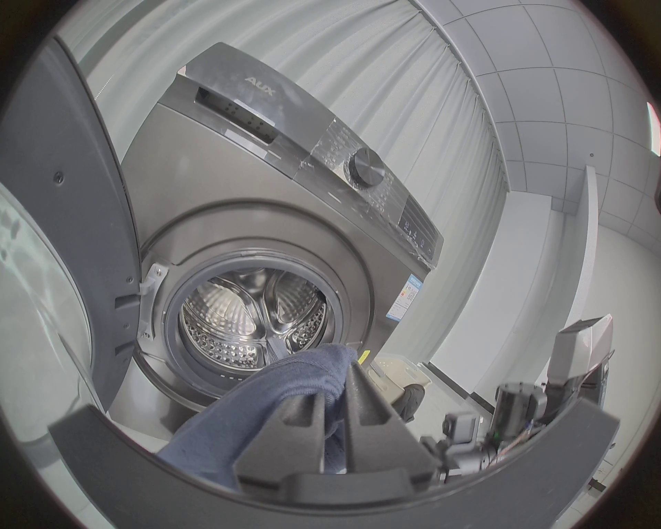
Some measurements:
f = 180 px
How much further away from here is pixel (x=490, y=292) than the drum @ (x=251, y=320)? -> approximately 118.4 cm
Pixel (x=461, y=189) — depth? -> approximately 122.1 cm
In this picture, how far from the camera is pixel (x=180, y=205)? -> approximately 17.2 cm
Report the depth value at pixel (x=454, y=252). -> approximately 142.0 cm
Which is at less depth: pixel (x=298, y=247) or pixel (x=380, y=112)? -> pixel (x=298, y=247)
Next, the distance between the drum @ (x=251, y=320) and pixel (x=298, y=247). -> approximately 43.6 cm
